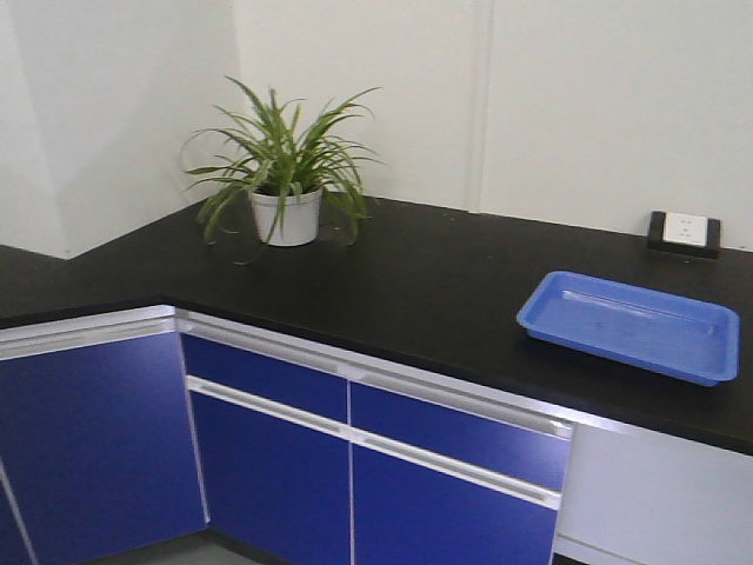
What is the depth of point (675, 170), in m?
1.329
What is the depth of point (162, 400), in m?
1.244
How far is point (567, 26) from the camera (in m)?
1.310
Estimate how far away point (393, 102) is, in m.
1.519
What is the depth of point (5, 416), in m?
1.118
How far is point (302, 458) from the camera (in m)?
1.145
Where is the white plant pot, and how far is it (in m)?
(295, 215), 1.495 m
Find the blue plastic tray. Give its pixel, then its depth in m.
(695, 341), 0.950 m
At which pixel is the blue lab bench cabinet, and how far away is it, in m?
(119, 430), 1.250 m
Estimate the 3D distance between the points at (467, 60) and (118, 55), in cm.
83.0
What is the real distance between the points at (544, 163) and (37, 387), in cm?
122.7
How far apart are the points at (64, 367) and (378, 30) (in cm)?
106.9
